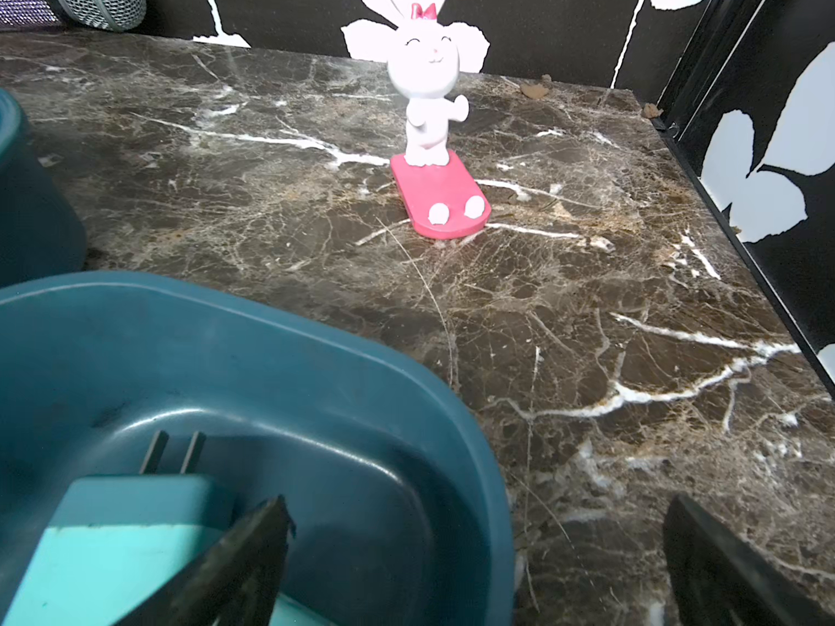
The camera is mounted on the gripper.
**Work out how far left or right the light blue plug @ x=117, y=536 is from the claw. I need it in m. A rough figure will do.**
left by 0.10

